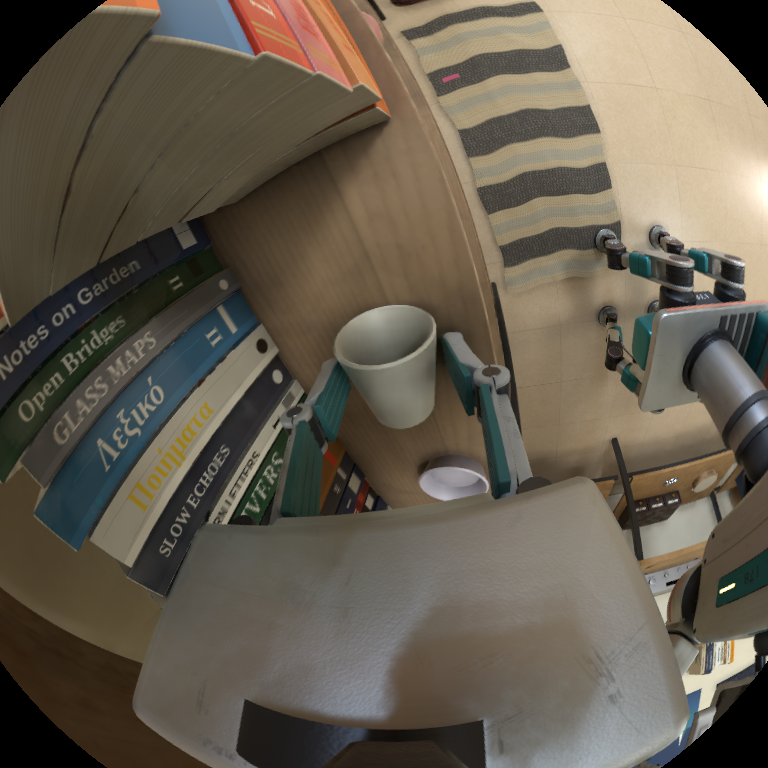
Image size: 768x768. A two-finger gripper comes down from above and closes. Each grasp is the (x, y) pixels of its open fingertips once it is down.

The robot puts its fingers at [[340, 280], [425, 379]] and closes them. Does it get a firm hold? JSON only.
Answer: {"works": false, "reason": "finger_hits_object"}

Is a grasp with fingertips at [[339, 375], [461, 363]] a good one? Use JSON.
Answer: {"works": true}

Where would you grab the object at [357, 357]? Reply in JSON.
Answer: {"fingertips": [[337, 372], [460, 366]]}

